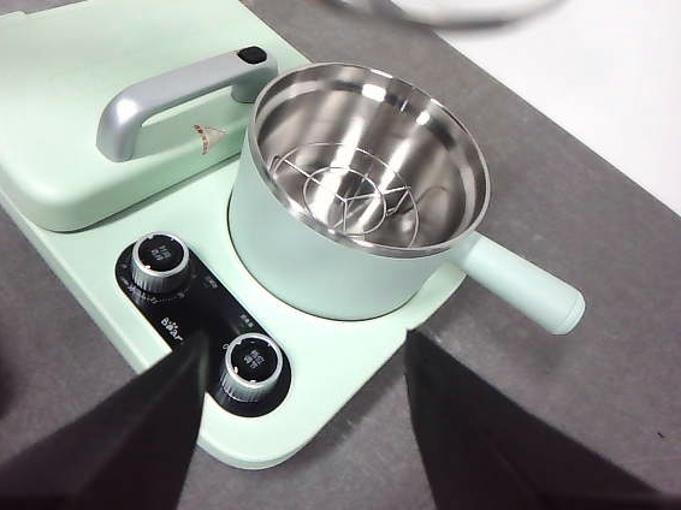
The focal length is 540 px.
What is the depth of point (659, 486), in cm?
40.6
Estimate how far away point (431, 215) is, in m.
0.365
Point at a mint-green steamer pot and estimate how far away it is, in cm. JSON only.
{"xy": [361, 190], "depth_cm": 38.5}
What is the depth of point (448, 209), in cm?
35.2
